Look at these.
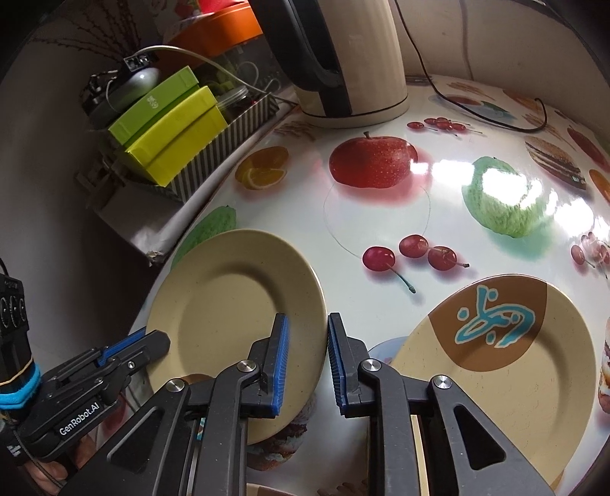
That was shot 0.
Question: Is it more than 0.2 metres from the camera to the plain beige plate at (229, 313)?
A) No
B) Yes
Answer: A)

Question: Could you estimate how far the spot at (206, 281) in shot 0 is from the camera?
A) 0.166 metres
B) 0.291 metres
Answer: A)

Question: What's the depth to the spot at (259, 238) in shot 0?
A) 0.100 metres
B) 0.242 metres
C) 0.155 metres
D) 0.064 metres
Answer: C)

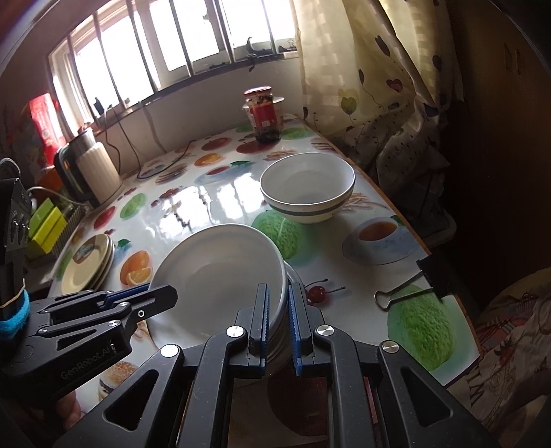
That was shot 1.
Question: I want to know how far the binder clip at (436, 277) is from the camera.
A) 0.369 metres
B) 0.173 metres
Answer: B)

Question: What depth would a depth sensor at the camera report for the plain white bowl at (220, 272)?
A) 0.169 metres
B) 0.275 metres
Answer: A)

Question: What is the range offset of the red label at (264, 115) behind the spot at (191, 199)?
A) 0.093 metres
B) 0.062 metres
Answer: B)

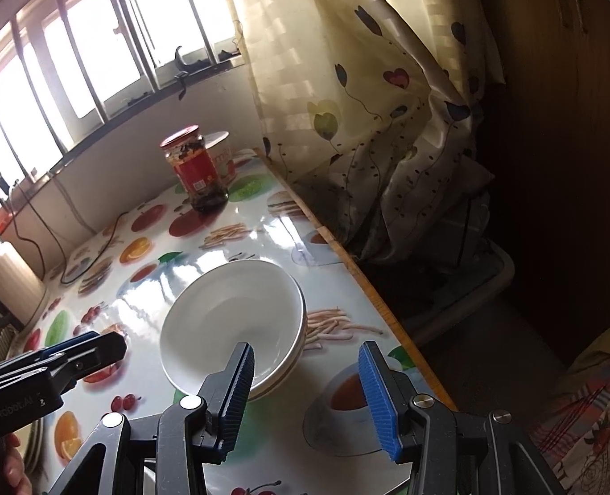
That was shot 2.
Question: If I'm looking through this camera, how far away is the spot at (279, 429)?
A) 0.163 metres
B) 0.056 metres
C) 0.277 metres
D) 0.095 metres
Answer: A)

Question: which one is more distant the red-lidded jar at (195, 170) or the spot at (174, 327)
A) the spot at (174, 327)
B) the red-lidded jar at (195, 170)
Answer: B)

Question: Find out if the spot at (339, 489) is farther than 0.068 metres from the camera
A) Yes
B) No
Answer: A)

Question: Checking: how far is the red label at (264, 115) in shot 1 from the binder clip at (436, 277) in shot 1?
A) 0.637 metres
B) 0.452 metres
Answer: B)

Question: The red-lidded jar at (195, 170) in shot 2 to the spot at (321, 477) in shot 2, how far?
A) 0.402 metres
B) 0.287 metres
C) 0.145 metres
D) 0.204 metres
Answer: A)

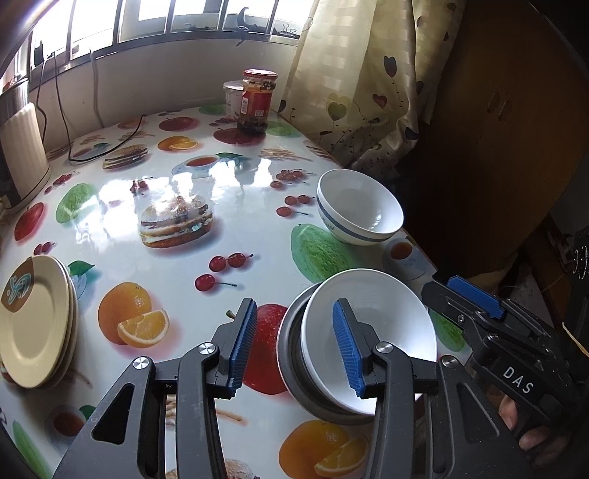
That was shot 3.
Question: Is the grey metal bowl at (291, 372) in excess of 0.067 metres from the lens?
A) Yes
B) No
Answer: A)

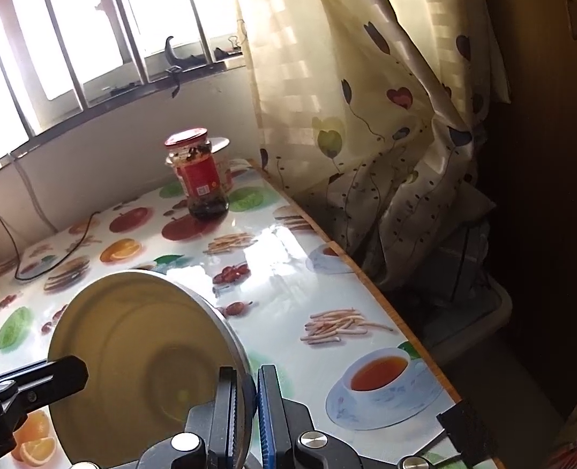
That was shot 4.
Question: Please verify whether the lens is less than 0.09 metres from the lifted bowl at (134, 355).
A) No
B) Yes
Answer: A)

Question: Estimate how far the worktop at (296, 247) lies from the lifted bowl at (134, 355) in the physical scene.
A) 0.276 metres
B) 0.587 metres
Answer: A)

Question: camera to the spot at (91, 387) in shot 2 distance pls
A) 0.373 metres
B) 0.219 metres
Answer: B)

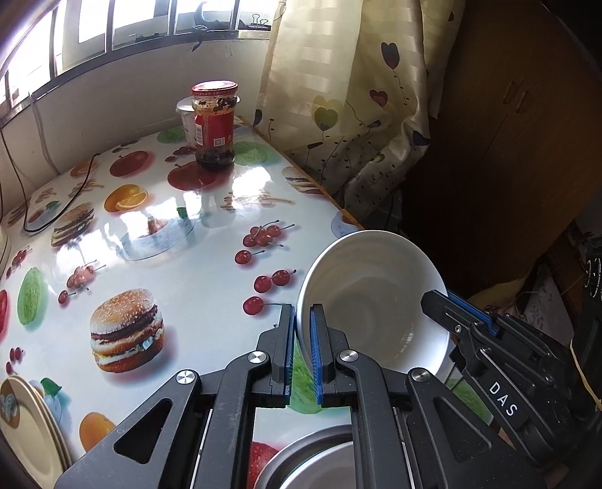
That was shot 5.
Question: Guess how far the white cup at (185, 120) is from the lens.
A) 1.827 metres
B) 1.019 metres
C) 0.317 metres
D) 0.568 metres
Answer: C)

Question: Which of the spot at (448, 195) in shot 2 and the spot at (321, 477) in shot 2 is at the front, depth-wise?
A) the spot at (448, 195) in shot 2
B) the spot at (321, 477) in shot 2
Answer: B)

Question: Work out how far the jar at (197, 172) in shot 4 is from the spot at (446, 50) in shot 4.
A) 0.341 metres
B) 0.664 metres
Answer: B)

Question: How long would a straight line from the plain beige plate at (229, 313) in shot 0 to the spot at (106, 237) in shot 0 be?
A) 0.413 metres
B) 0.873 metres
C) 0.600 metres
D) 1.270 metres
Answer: B)

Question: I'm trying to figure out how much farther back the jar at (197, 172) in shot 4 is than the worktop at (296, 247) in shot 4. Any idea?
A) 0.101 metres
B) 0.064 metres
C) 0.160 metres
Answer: B)

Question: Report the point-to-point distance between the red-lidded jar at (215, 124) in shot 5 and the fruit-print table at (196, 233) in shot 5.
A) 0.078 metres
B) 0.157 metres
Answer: B)

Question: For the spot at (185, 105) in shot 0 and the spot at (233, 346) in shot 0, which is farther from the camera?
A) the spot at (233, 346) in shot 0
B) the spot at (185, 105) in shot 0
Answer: B)

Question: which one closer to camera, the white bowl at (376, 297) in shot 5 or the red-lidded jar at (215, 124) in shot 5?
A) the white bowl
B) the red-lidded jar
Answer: A)

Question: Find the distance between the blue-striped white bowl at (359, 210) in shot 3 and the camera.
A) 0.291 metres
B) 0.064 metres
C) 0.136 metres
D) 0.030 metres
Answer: A)

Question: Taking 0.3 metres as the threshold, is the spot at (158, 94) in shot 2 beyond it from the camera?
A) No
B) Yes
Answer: B)

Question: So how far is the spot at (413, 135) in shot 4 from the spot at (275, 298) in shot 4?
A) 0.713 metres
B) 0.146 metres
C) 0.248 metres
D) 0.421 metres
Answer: D)

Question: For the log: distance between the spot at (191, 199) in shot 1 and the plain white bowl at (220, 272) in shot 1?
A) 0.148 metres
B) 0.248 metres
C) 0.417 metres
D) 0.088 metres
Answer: B)

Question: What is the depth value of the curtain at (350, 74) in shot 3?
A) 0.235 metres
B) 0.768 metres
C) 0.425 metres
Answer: C)

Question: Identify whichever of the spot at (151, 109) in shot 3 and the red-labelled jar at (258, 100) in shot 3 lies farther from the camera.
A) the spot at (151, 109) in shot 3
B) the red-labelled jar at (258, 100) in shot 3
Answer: A)

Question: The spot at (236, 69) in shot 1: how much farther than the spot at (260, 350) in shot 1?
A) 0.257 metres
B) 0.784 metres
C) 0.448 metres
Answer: C)

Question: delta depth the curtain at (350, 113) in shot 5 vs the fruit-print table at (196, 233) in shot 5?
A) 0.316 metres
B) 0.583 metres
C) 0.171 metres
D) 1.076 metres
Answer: C)

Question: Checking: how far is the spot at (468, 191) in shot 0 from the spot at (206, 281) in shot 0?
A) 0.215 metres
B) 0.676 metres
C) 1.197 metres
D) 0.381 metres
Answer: A)

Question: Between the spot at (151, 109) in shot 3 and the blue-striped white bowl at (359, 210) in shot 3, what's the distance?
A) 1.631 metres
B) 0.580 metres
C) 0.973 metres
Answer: B)

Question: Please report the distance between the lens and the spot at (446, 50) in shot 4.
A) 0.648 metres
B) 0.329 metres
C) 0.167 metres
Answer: A)

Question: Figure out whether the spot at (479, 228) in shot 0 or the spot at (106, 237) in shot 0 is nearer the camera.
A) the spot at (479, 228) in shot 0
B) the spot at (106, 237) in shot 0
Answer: A)

